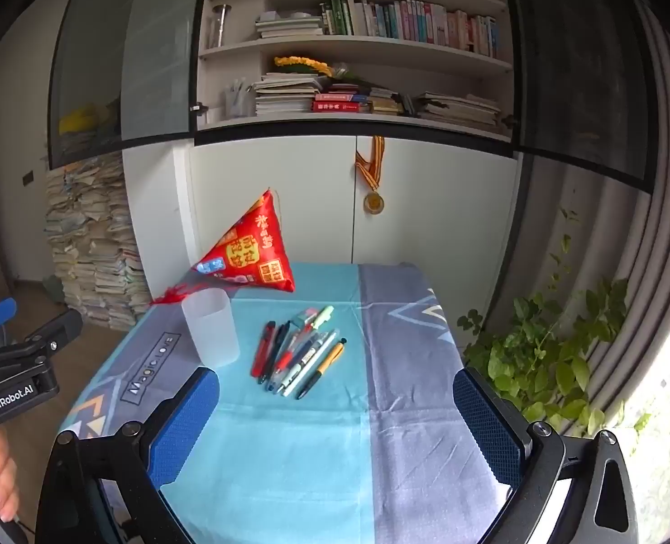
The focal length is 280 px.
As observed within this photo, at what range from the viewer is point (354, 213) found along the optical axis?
0.820 meters

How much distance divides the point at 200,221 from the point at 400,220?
64.9 cm

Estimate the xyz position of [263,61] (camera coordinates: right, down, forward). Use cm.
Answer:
(-23.3, -69.5, 70.0)

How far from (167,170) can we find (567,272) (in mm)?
1172

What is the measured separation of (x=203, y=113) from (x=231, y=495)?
3.202 feet

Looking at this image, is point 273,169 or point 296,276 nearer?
point 296,276

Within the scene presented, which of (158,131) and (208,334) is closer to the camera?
(208,334)

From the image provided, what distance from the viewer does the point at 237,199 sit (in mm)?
812

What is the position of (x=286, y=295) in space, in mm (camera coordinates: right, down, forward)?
(-94, 47, 540)

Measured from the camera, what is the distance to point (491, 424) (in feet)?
0.233

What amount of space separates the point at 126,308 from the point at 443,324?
1.354 metres

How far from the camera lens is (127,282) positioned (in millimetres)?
1007

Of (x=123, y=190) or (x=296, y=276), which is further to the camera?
(x=123, y=190)

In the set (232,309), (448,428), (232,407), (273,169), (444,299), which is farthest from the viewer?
(444,299)

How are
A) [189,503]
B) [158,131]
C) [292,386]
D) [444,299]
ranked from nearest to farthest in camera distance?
[189,503]
[292,386]
[158,131]
[444,299]

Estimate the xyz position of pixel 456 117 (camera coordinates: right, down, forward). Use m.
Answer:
(0.402, -0.523, 0.766)

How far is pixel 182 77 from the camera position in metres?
0.602

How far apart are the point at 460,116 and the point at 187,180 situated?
3.016 ft

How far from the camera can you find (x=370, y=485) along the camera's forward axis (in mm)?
222

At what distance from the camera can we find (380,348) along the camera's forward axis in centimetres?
41.6

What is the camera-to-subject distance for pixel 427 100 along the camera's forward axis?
76.3 cm

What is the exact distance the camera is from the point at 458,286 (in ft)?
3.002

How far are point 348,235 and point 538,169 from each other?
26.73 inches
